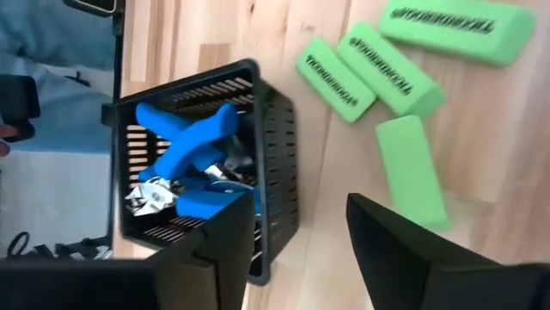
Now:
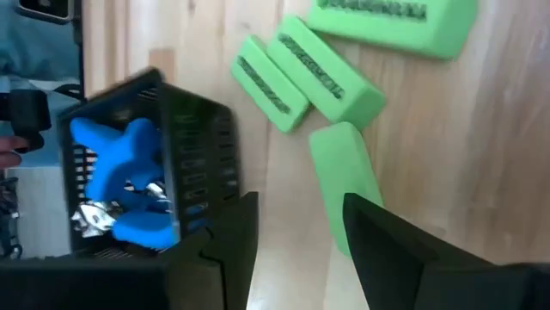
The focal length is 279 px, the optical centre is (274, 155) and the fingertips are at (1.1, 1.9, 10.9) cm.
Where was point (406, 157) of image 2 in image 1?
[462, 144]
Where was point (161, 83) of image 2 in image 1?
[257, 73]
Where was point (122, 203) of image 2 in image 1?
[182, 183]
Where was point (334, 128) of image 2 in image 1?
[403, 120]
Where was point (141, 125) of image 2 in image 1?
[227, 110]
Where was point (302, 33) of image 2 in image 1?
[373, 38]
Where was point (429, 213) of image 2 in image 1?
[480, 189]
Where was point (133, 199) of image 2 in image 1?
[191, 180]
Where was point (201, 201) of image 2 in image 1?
[273, 178]
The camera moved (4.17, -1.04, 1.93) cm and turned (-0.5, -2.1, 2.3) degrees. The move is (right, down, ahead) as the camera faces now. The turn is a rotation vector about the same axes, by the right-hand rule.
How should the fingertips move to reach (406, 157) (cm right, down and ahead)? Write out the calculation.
In image 1: (462, 144)
Lens distortion: small
Corrected for the turn = (462, 144) rotated by (0.5, 2.1, -2.3) degrees = (477, 133)
Parallax in x = 477 - 406 = 71 px
Pixels from centre = 477 - 274 = 203 px
Depth = (focal length * move right - pixels from centre * move ahead) / parallax = (279 * 4.17 - 203 * 1.93) / 71 = (1163.43 - 391.79) / 71 = 771.64 / 71 = 10.9 cm
Right of the camera = (x - centre x) * depth / focal length = (406 - 274) * 10.9 / 279 = 5.2 cm
Down from the camera = (y - centre y) * depth / focal length = (157 - 155) * 10.9 / 279 = 0.1 cm
From the fingertips = (right, down, depth) - fingertips = (5.2, 0.1, 10.9) - (1.1, 1.9, 10.9) = (4.1, -1.8, 0.0) cm
Between the fingers? maybe
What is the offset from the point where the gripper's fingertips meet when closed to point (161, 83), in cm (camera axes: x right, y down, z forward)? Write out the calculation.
In image 1: (257, 73)
Lens distortion: small
Corrected for the turn = (257, 73) rotated by (0.5, 2.1, -2.3) degrees = (264, 71)
Parallax in x = 264 - 161 = 103 px
Pixels from centre = 264 - 274 = -10 px
Depth = (focal length * move right - pixels from centre * move ahead) / parallax = (279 * 4.17 - (-10) * 1.93) / 103 = (1163.43 - (-19.3)) / 103 = 1182.73 / 103 = 11.5 cm
Right of the camera = (x - centre x) * depth / focal length = (161 - 274) * 11.5 / 279 = -4.7 cm
Down from the camera = (y - centre y) * depth / focal length = (83 - 155) * 11.5 / 279 = -3.0 cm
From the fingertips = (right, down, depth) - fingertips = (-4.7, -3.0, 11.5) - (1.1, 1.9, 10.9) = (-5.8, -4.9, 0.6) cm
Between the fingers? no
